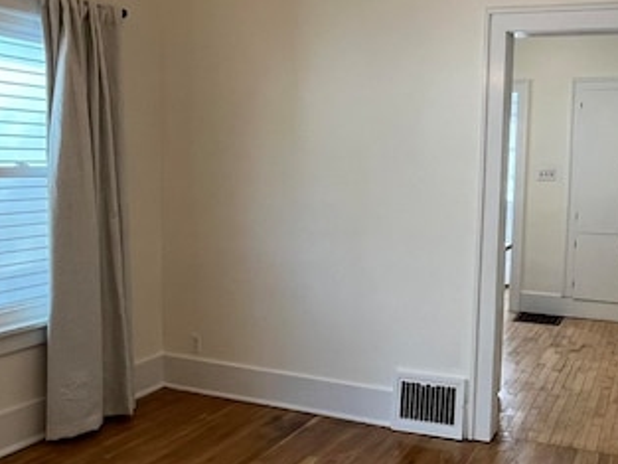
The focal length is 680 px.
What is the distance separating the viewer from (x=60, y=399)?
355 centimetres

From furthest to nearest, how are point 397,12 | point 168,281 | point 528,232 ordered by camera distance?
point 528,232 > point 168,281 > point 397,12

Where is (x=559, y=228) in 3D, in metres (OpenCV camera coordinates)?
(2.34, -0.04, 6.11)

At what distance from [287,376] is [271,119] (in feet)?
4.81

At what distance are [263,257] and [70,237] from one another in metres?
1.04

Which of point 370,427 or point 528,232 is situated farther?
point 528,232

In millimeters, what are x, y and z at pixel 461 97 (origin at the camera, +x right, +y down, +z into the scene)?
(768, -675, 3346)

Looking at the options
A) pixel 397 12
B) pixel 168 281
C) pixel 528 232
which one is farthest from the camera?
pixel 528 232

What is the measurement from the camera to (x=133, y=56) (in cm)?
397

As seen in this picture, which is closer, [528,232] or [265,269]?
[265,269]

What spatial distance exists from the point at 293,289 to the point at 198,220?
73 centimetres

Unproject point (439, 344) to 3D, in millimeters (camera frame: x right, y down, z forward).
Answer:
(691, 591, 3537)

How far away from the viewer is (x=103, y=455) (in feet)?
11.2

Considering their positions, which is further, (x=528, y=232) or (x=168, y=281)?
(x=528, y=232)

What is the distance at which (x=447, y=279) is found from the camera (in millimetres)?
3477

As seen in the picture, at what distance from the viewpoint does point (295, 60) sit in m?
3.77

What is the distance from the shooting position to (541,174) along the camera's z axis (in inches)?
243

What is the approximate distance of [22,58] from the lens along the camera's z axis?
11.3 ft

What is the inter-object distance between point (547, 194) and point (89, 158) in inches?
166

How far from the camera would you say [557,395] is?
4086 mm

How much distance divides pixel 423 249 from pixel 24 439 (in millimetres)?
2162

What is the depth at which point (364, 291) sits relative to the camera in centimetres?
372

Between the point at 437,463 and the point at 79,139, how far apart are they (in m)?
2.33
